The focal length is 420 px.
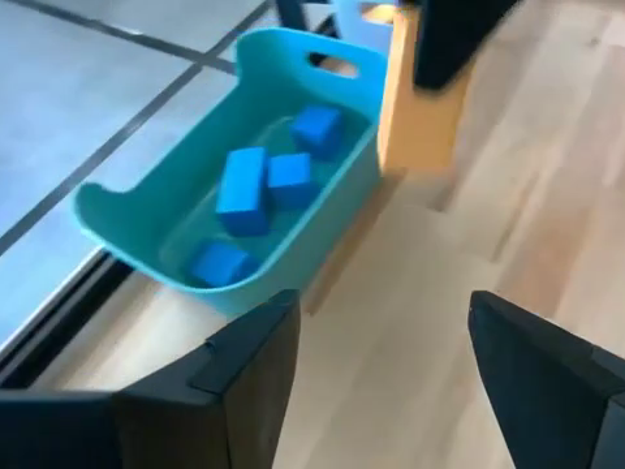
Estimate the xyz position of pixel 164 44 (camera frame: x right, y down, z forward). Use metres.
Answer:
(-0.698, -0.904, 2.089)

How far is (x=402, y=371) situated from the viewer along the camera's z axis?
0.243 meters

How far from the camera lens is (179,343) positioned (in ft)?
0.935

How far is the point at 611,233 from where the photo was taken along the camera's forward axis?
0.857 ft

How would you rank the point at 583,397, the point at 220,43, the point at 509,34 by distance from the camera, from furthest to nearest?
the point at 220,43, the point at 509,34, the point at 583,397

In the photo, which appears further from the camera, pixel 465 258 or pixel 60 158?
pixel 60 158

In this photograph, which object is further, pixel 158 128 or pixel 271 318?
pixel 158 128

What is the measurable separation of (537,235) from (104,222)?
0.282m

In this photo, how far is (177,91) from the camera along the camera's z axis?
185.5cm

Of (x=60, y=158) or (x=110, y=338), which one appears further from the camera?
(x=60, y=158)

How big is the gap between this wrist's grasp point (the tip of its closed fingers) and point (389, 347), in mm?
156

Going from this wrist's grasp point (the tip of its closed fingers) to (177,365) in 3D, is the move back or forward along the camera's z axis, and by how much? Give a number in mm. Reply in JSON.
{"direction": "back", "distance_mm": 39}

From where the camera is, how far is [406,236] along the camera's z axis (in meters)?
0.293

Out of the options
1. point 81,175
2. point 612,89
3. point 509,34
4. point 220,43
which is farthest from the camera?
point 220,43

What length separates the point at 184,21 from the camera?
2175 millimetres

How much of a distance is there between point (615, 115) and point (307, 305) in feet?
0.936

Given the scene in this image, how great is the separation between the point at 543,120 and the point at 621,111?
6.2 centimetres

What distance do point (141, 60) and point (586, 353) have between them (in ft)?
7.539

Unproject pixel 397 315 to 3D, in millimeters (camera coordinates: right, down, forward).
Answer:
(54, 52, 263)

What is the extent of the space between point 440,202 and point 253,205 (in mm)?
134

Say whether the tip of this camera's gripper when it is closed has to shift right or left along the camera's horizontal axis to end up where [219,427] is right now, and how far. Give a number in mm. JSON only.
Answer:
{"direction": "left", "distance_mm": 34}

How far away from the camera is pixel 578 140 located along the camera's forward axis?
0.308 m

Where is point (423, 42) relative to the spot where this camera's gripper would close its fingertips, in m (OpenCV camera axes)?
(0.014, -0.081, 0.023)

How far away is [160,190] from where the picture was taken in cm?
31.6

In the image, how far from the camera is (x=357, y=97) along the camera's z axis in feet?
1.053

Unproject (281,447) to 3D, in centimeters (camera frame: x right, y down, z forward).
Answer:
(-1.7, 11.9, 23.6)

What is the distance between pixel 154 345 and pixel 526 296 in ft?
0.796
